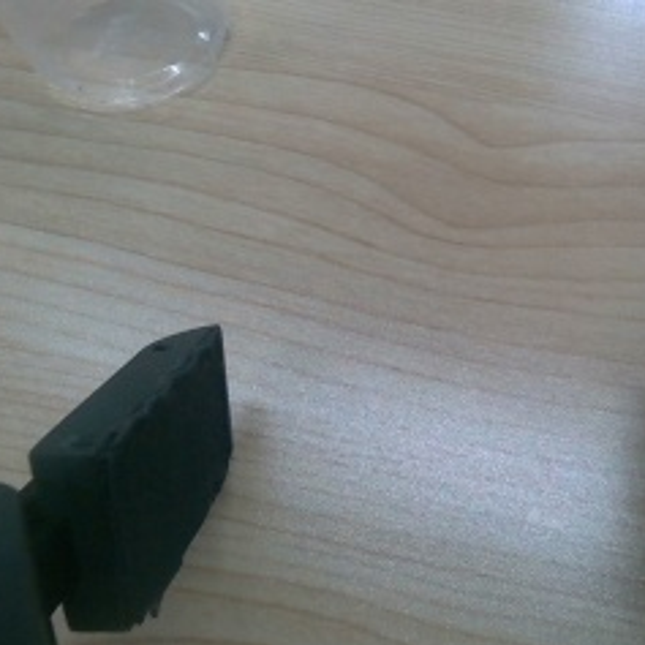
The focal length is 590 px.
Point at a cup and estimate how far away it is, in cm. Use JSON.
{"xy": [118, 53], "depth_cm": 15.3}
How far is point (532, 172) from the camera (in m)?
0.134
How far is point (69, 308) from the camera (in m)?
0.117
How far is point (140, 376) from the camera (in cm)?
7.4
